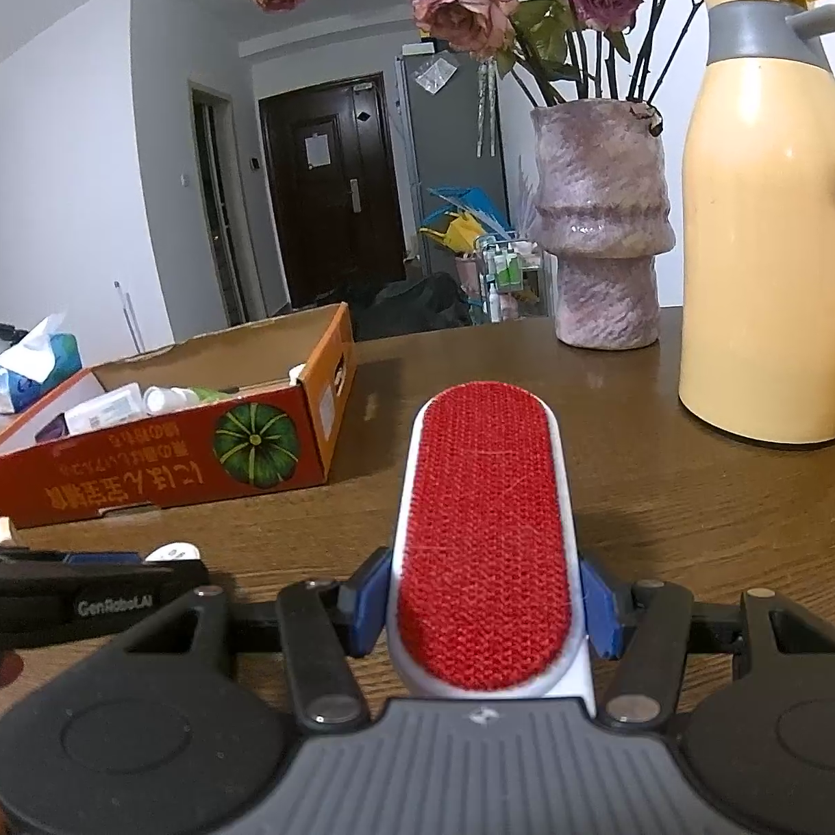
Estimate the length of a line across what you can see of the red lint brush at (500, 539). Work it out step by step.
True span ≈ 4.8 cm
Edges: (394, 539), (576, 539)
Apparent span = 576 − 394 = 182 px
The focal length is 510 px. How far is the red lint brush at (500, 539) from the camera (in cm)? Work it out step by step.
Distance = focal length × true span ÷ apparent span = 510 × 4.8 ÷ 182 = 13.5 cm
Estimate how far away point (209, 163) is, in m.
2.95
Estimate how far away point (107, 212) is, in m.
2.01
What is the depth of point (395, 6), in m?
3.14
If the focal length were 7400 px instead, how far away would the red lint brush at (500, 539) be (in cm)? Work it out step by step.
Distance = focal length × true span ÷ apparent span = 7400 × 4.8 ÷ 182 = 195.2 cm
